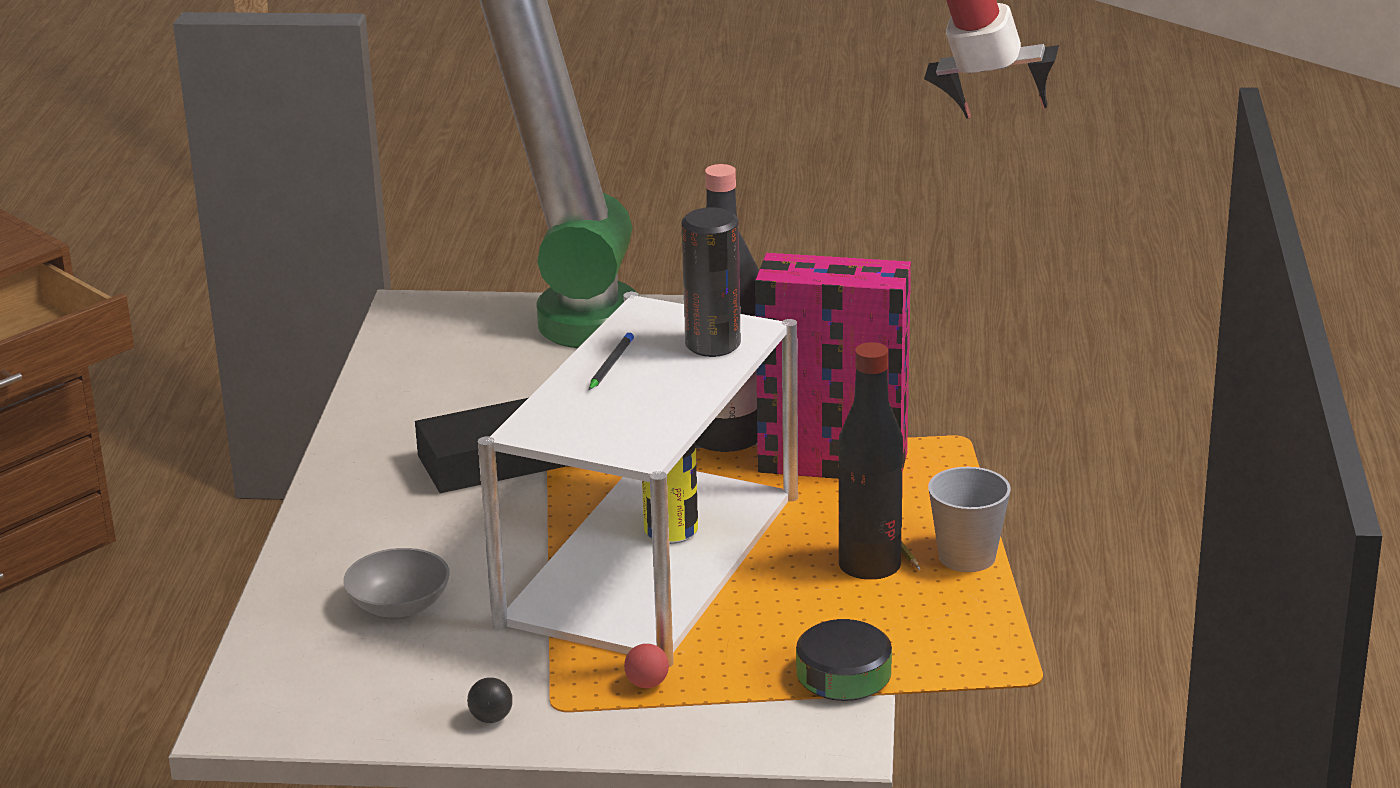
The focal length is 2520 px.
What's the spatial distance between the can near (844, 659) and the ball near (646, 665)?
0.6 ft

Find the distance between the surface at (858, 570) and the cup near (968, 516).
0.4 ft

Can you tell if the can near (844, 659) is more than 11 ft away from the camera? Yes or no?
no

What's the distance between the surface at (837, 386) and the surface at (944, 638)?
1.0 ft

